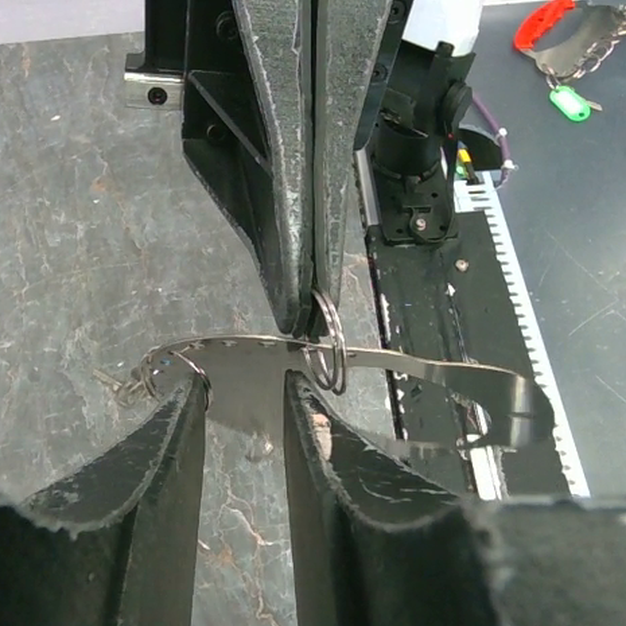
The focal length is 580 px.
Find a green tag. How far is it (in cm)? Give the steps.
Pixel: (567, 100)
Edge pixels: (555, 88), (586, 118)
Size in the image = sqrt((586 - 555)^2 + (118 - 88)^2) = 43 px
Real size ≈ 4.7 cm
Distance from the camera = focal length * real size / size in the image = 580 * 4.7 / 43 = 63.4 cm
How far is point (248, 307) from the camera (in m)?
0.52
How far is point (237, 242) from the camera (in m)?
0.56
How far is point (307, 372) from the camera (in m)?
0.14
